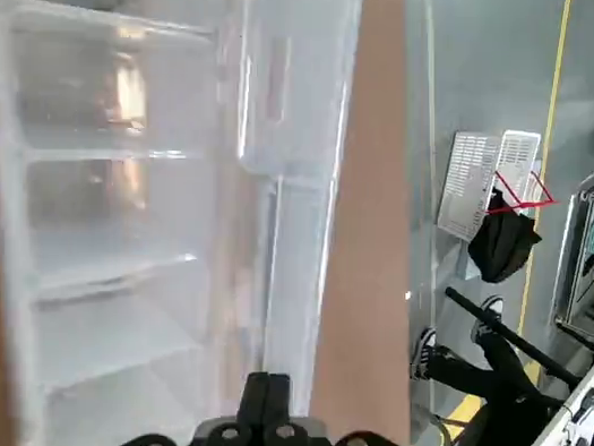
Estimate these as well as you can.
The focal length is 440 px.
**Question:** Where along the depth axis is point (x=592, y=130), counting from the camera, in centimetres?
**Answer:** about 276.9 cm

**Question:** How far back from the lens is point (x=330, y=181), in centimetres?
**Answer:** about 25.1 cm

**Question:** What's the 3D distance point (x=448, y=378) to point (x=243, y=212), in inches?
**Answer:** about 84.2 in

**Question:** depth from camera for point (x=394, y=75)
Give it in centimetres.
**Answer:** about 44.0 cm

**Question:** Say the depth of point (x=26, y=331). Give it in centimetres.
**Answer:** about 28.3 cm

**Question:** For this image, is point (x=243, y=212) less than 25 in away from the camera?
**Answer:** yes

